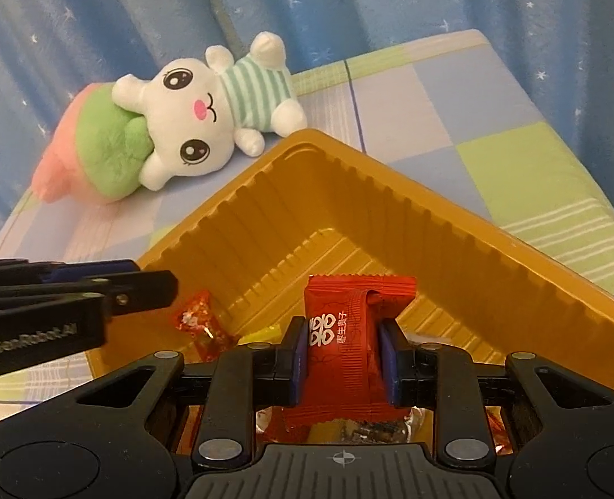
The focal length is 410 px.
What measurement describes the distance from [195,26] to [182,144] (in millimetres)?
226

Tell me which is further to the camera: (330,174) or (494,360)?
(330,174)

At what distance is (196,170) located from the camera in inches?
16.40

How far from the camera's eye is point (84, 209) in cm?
50.6

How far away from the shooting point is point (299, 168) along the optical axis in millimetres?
293

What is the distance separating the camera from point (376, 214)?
25.3 centimetres

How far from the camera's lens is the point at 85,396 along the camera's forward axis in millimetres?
72

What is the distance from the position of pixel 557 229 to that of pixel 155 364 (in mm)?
253

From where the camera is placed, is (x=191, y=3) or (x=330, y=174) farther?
(x=191, y=3)

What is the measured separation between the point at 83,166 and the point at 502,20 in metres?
0.627

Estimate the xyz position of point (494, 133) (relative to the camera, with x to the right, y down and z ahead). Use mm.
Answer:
(157, -97, 320)

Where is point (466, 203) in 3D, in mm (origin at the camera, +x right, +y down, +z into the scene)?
(113, -32, 285)

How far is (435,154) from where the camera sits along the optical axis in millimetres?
330

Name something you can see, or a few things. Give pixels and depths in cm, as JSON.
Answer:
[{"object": "red candy", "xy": [198, 321], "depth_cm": 27.3}, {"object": "red snack packet", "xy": [353, 327], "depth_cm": 13.4}, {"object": "gold plastic tray", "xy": [457, 225], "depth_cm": 19.5}, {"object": "white bunny plush", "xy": [174, 124], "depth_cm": 38.4}]

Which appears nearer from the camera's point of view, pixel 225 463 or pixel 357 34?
pixel 225 463

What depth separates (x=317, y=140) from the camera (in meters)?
0.279

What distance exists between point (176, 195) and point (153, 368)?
373 millimetres

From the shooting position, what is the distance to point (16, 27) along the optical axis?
1.650ft
